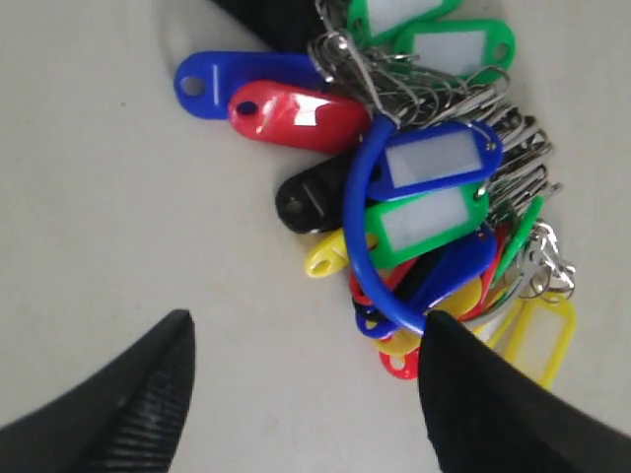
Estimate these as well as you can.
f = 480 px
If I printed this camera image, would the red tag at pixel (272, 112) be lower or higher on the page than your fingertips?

Higher

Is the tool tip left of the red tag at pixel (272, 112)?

No

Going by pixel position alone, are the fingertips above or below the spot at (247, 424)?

Above

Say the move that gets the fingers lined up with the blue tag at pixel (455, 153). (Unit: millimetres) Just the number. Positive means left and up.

(-47, 36)

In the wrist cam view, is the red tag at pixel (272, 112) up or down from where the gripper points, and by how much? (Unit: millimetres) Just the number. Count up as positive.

49

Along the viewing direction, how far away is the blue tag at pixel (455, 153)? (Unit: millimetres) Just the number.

159

